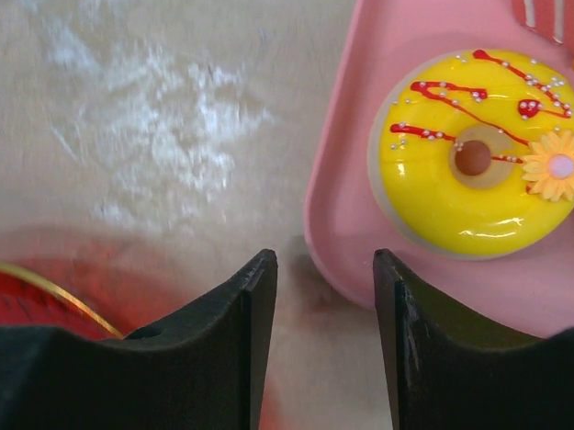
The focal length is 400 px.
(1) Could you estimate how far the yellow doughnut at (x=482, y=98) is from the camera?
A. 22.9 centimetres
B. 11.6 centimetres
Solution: B
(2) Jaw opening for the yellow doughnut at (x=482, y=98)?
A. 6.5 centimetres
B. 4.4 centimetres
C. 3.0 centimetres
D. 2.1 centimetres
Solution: A
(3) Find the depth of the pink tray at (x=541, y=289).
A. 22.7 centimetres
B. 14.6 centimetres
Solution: B
